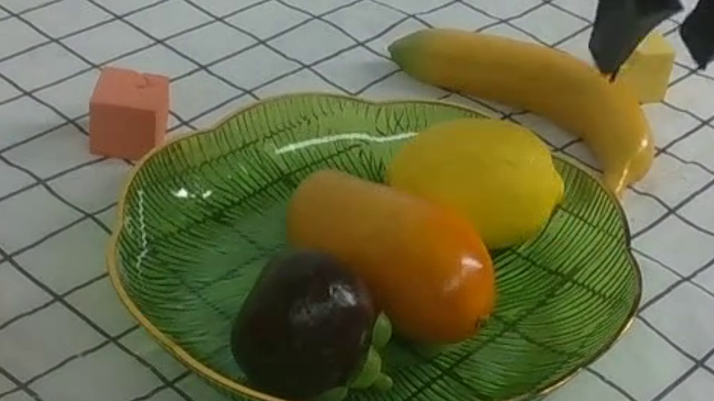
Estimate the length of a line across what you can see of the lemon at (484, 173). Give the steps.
True size ≈ 7.7 cm
Opposite edges: (420, 132), (549, 214)
Size in pixels = √((549 - 420)² + (214 - 132)²) = 153 px
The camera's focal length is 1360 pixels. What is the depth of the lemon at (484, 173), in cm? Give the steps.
Distance from the camera = focal length · true size / size in pixels = 1360 · 7.7 / 153 = 68.4 cm
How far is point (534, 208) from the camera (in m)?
0.677
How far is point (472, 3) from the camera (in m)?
0.971
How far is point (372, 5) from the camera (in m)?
0.953
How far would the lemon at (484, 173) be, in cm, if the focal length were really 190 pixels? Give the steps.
Distance from the camera = focal length · true size / size in pixels = 190 · 7.7 / 153 = 9.6 cm
